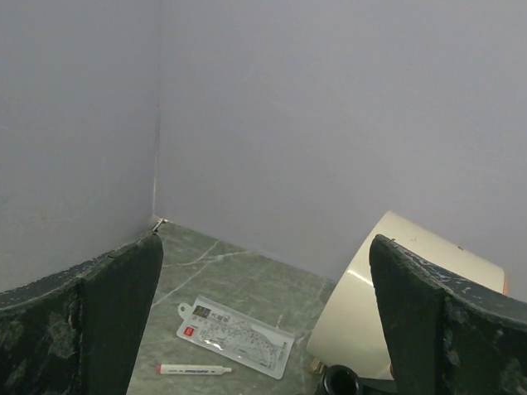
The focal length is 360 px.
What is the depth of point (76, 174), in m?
0.458
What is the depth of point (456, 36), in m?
0.460
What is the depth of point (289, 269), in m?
0.708
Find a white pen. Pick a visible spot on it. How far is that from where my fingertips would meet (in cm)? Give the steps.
Where the fingertips would meet: pixel (264, 240), depth ≈ 14.9 cm
White pen: pixel (194, 369), depth ≈ 51.1 cm
Ahead = object depth − fingertip depth = 51.1 − 14.9 = 36.2 cm
Right of the fingertips ≈ -11.6 cm
Down from the fingertips ≈ 22.9 cm
Straight-line distance = √(ahead² + right² + down²) = √(36.2² + (-11.6)² + 22.9²) = 44.4 cm
